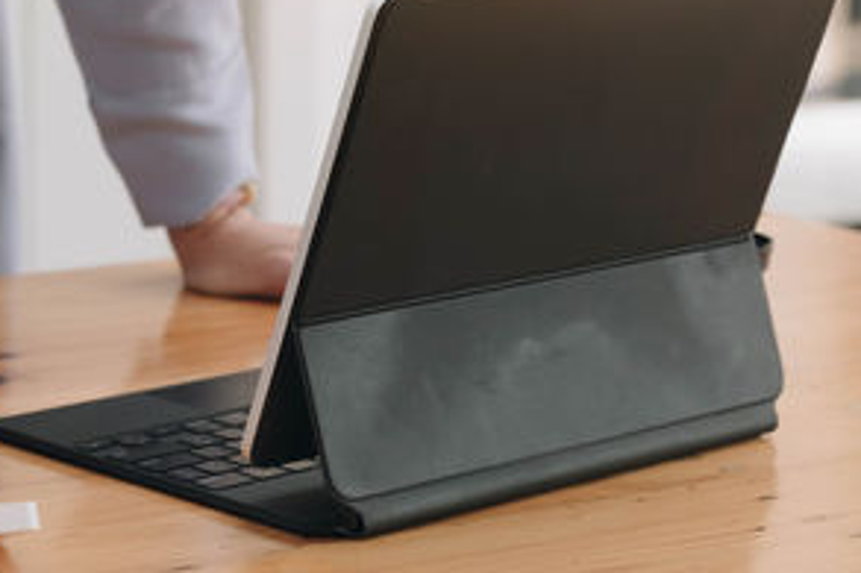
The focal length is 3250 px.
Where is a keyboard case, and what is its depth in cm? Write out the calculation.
Location: (536, 383)
Edge pixels: (265, 453), (771, 330)
Apparent size = √((771 − 265)² + (453 − 330)²) = 521 px
Real size ≈ 24.0 cm
Depth = focal length × real size / apparent size = 3250 × 24.0 / 521 = 149.7 cm
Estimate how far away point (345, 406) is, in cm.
142.8
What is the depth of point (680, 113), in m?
1.51
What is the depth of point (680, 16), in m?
1.47
